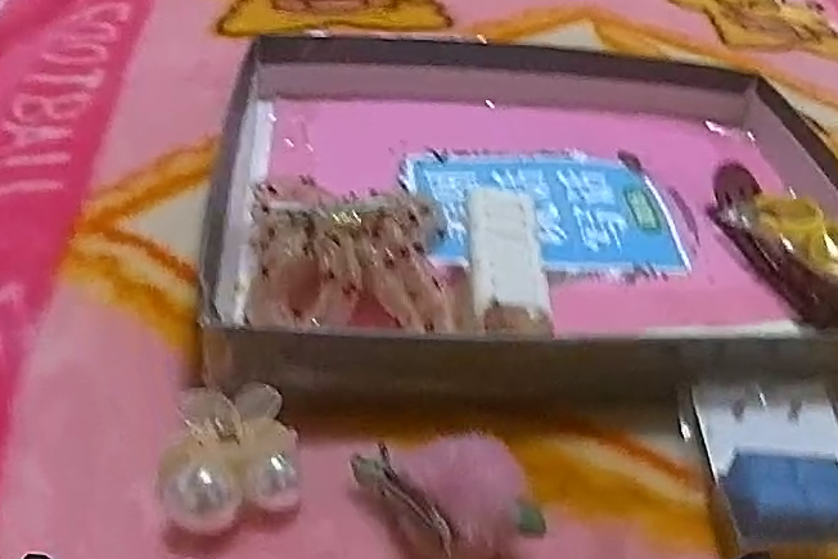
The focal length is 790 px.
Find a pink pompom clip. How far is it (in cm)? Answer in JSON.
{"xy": [458, 490], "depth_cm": 21.1}
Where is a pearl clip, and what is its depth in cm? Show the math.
Position in the image: (226, 464)
Edge pixels: (160, 465), (295, 459)
Size in the image = sqrt((295 - 160)**2 + (465 - 459)**2) = 135 px
Real size ~ 4.1 cm
Distance from the camera = focal length * real size / size in the image = 790 * 4.1 / 135 = 24.0 cm
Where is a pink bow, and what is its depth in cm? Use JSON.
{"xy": [336, 265], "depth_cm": 27.3}
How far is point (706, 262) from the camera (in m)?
0.343
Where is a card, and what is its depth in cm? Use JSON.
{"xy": [785, 490], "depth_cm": 22.3}
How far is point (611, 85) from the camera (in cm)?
42.8
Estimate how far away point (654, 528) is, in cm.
24.0
